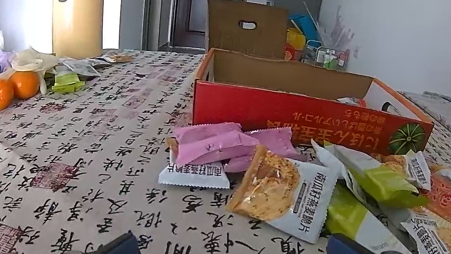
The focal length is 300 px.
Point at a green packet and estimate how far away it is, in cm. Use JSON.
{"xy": [381, 182], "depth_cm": 24.5}
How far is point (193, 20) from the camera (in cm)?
440.4
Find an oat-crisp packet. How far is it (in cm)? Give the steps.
Location: (282, 192)
Endpoints: (244, 175), (326, 208)
Span in pixels = sqrt((326 - 244)**2 + (208 - 175)**2) = 88 px
Actual span ~ 7.4 cm
Depth = focal length * actual span / span in pixels = 300 * 7.4 / 88 = 25.2 cm
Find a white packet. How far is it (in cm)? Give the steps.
Location: (198, 175)
Endpoints: (166, 167), (225, 173)
Span in pixels = sqrt((225 - 166)**2 + (173 - 167)**2) = 59 px
Actual span ~ 5.4 cm
Depth = focal length * actual span / span in pixels = 300 * 5.4 / 59 = 27.5 cm
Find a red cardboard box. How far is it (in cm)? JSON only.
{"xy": [255, 93], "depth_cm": 32.7}
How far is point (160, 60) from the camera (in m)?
0.68
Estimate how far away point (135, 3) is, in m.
2.78
